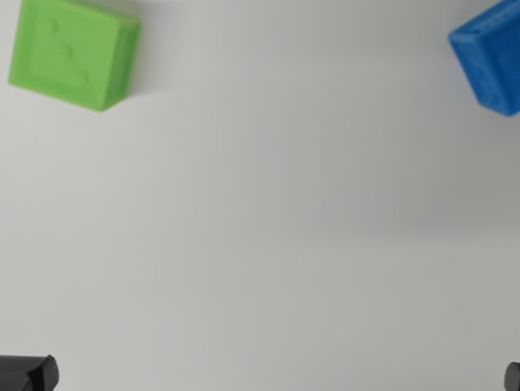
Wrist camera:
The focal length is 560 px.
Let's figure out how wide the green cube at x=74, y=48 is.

7.0 centimeters

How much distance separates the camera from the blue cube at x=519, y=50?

33.5 centimeters

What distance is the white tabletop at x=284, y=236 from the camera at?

41.9 centimeters

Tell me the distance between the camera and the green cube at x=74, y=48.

32.4 centimeters

